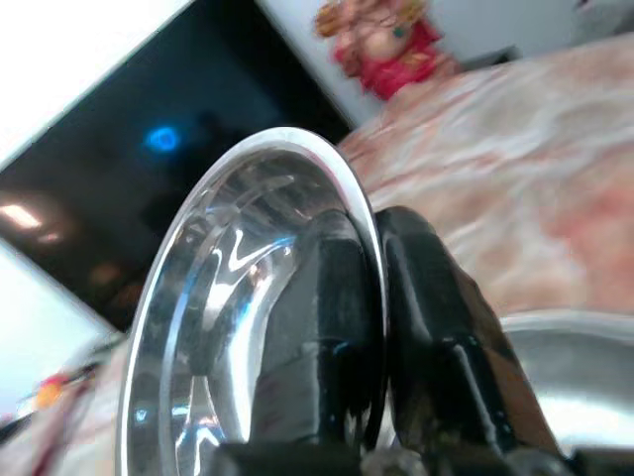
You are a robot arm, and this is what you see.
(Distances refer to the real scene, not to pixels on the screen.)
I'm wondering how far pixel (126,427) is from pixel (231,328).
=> 5.8 centimeters
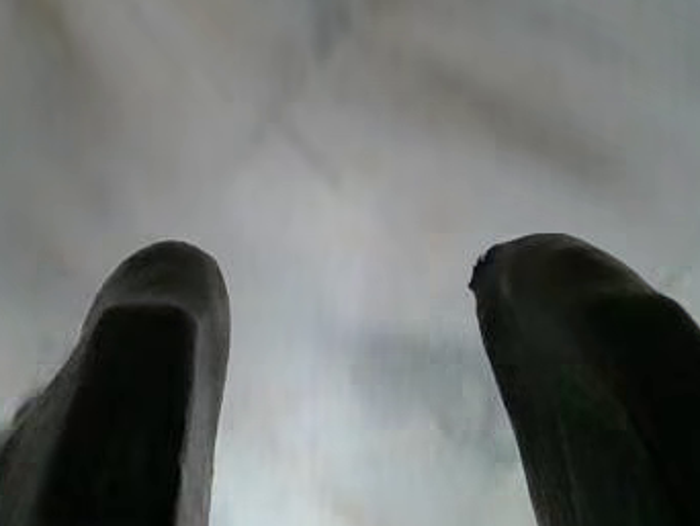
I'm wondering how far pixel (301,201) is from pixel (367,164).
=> 6.2 centimeters
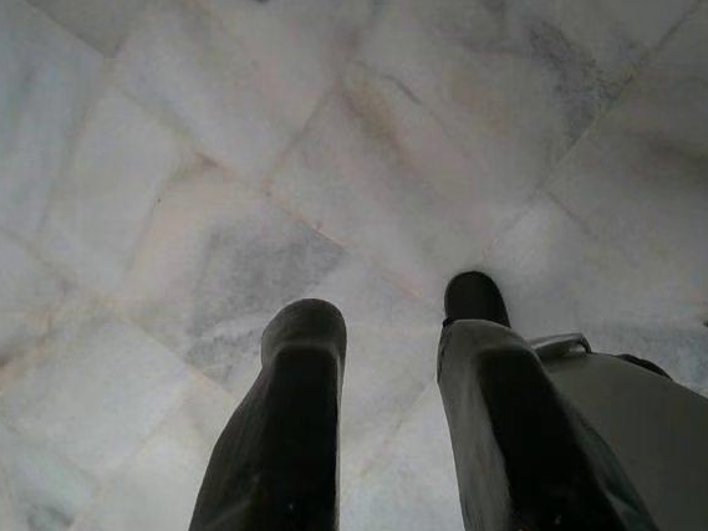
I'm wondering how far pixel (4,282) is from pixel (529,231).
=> 74.4 centimeters
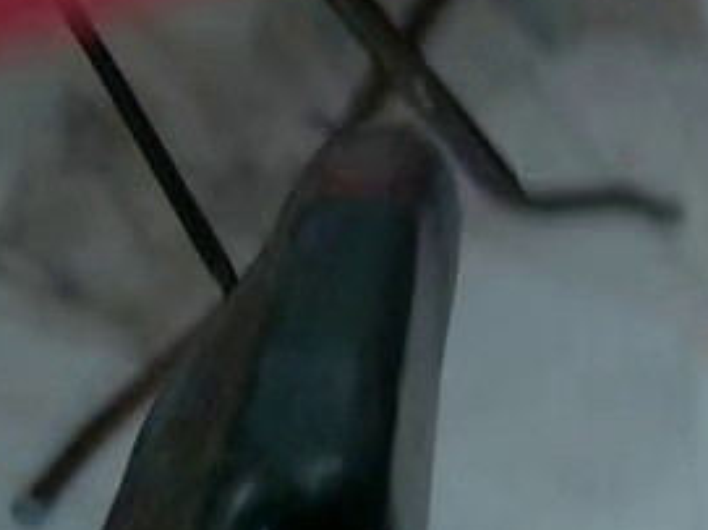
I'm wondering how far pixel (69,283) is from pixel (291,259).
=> 92.6 centimeters
